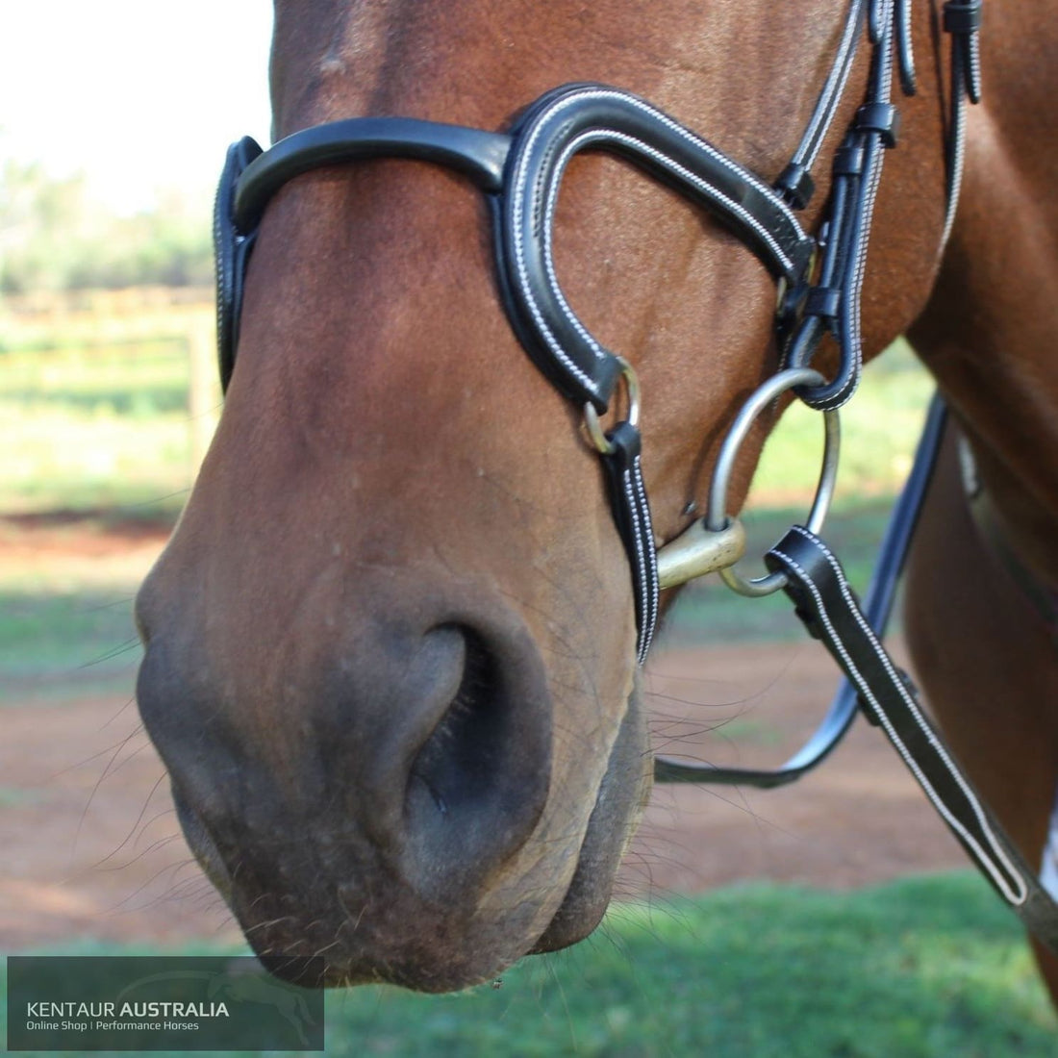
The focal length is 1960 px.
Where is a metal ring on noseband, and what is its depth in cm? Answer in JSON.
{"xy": [731, 456], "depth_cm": 64.1}
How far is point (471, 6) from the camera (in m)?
0.608
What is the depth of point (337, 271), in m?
0.596
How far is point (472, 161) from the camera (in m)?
0.593
